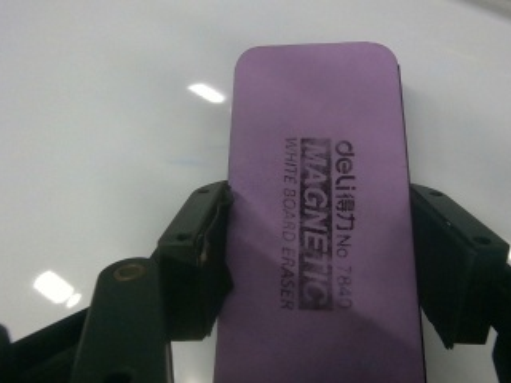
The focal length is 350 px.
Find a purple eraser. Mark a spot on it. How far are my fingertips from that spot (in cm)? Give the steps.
Where the fingertips would meet: at (307, 211), depth ~ 11.2 cm
Purple eraser: at (320, 323), depth ~ 7.8 cm
Forward = object depth - fingertip depth = 7.8 - 11.2 = -3.4 cm
Right of the fingertips ~ 0.0 cm
Down from the fingertips ~ 2.3 cm
Distance = sqrt(forward**2 + right**2 + down**2) = sqrt((-3.4)**2 + 0.0**2 + 2.3**2) = 4.1 cm
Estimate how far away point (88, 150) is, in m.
0.134
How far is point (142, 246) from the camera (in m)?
0.122
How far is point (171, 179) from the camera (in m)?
0.129
